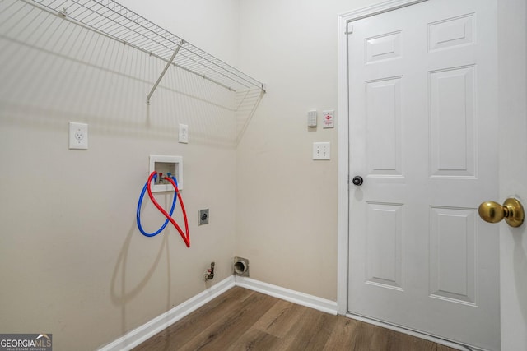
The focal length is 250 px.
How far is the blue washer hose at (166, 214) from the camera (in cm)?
136.3
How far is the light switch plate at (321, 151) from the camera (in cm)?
175.9
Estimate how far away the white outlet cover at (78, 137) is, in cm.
117.3
